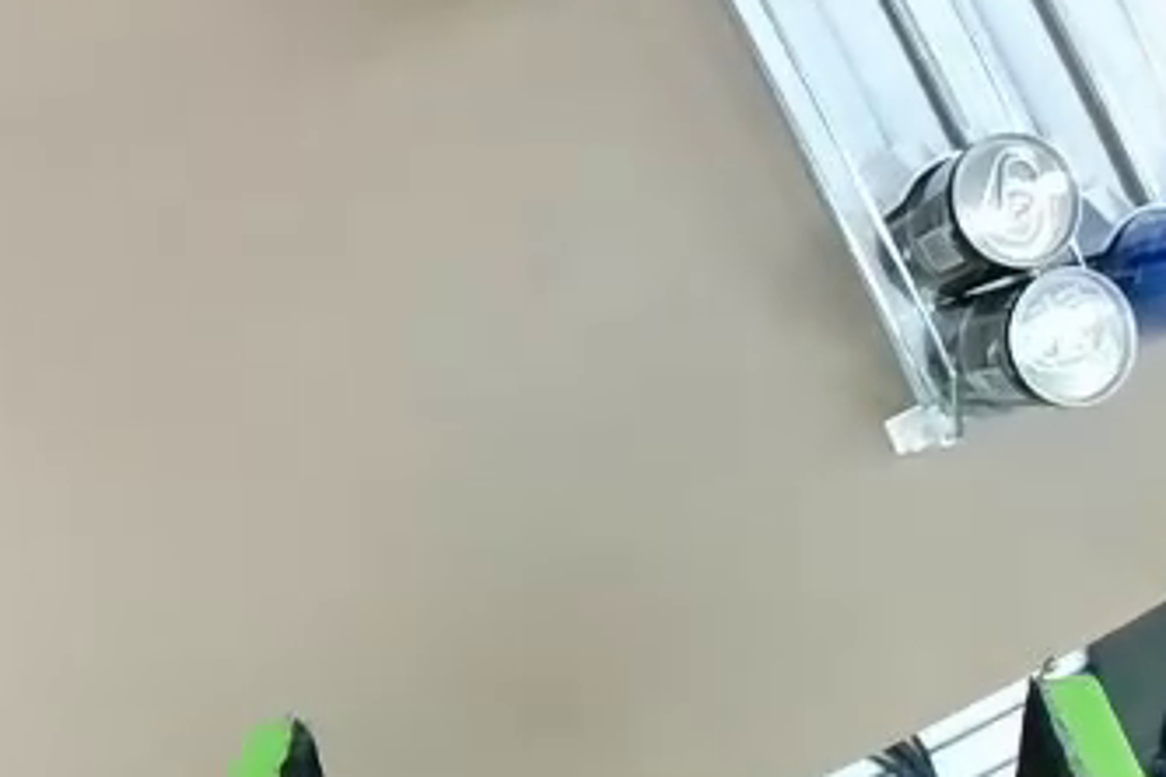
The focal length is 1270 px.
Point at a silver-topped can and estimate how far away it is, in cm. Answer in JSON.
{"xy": [992, 211], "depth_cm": 45.1}
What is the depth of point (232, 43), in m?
0.57
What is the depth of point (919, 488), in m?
0.57
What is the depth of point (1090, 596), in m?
0.57
